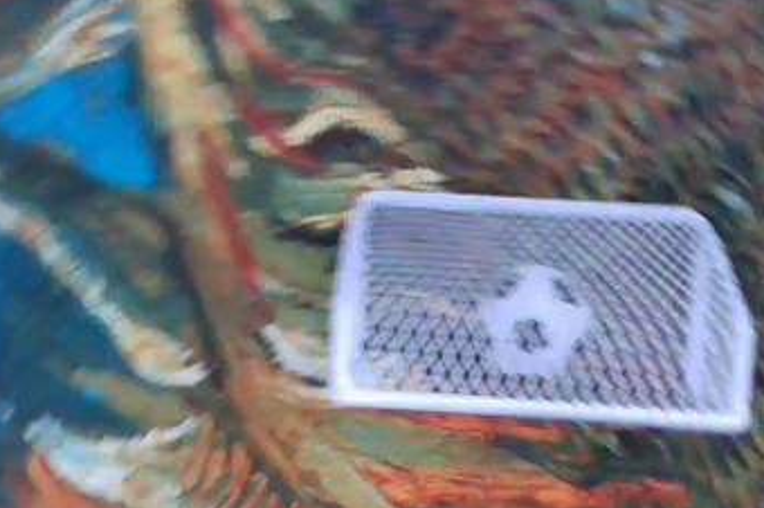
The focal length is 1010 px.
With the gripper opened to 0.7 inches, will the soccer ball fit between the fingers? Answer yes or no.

No

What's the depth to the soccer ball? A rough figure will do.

Roughly 13 inches

